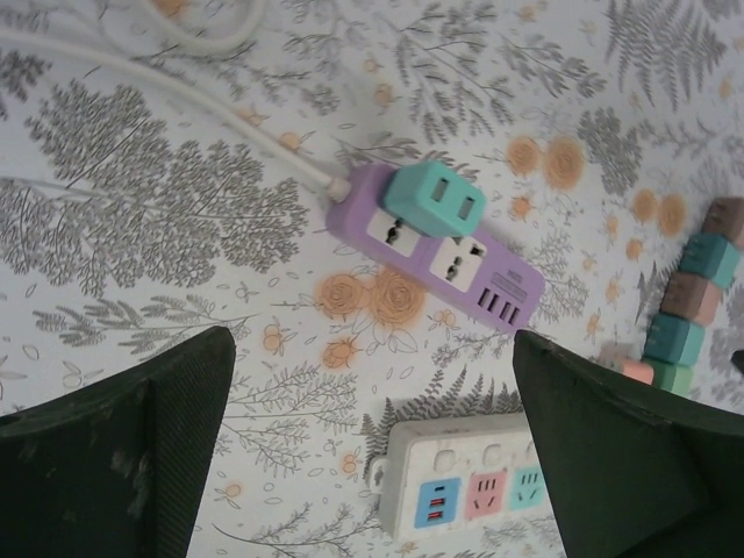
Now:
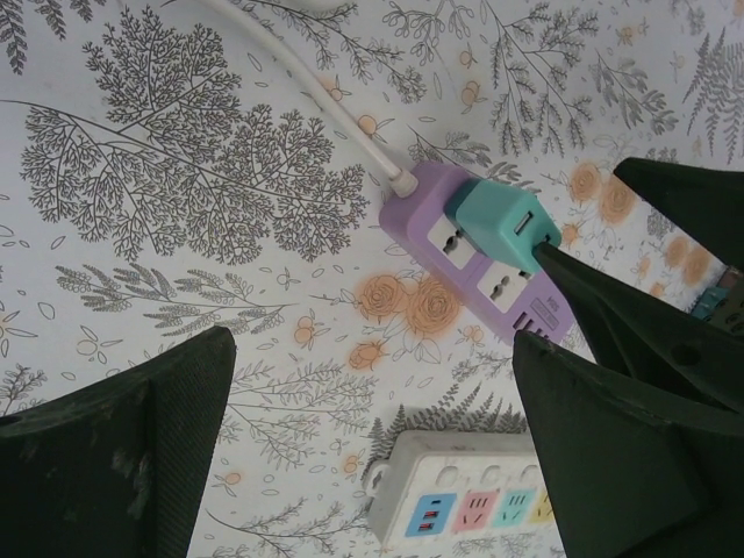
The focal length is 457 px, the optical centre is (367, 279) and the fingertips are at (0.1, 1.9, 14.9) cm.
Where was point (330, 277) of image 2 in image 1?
[286, 284]
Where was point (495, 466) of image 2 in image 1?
[495, 445]
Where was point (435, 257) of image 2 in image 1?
[380, 249]
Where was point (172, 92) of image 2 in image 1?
[107, 145]
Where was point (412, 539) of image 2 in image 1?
[423, 530]
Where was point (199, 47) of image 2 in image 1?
[123, 103]
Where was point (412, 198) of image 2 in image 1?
[347, 199]
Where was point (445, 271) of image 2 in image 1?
[393, 261]
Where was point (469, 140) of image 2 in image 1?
[392, 137]
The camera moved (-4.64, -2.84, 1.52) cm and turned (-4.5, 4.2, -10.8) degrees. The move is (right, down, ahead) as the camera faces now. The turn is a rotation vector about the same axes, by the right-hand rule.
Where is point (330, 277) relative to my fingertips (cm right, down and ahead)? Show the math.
Same point in image 1: (286, 284)
Lens distortion: small
With the camera's turn undone = (286, 284) rotated by (4.5, -4.2, 10.8) degrees = (255, 229)
Disparity in x = 255 - 330 = -75 px
Pixels from centre = 255 - 367 = -112 px
Depth = (focal length * move right - pixels from centre * move ahead) / disparity = (457 * (-4.64) - (-112) * 1.52) / (-75) = (-2120.48 - (-170.24)) / (-75) = -1950.24 / (-75) = 26.0 cm
Right of the camera = (x - centre x) * depth / focal length = (330 - 367) * 26.0 / 457 = -2.1 cm
Down from the camera = (y - centre y) * depth / focal length = (277 - 279) * 26.0 / 457 = -0.1 cm
From the fingertips = (right, down, depth) - fingertips = (-2.1, -0.1, 26.0) - (0.1, 1.9, 14.9) = (-2.2, -2.0, 11.1) cm
Would closing now pinch that exact spot? no
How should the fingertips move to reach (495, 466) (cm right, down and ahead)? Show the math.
Same point in image 1: (495, 445)
Lens distortion: small
With the camera's turn undone = (495, 445) rotated by (4.5, -4.2, 10.8) degrees = (428, 420)
Disparity in x = 428 - 495 = -67 px
Pixels from centre = 428 - 367 = 61 px
Depth = (focal length * move right - pixels from centre * move ahead) / disparity = (457 * (-4.64) - 61 * 1.52) / (-67) = (-2120.48 - 92.72) / (-67) = -2213.2 / (-67) = 33.0 cm
Right of the camera = (x - centre x) * depth / focal length = (495 - 367) * 33.0 / 457 = 9.2 cm
Down from the camera = (y - centre y) * depth / focal length = (466 - 279) * 33.0 / 457 = 13.5 cm
From the fingertips = (right, down, depth) - fingertips = (9.2, 13.5, 33.0) - (0.1, 1.9, 14.9) = (9.1, 11.6, 18.1) cm
Would closing now pinch that exact spot? no
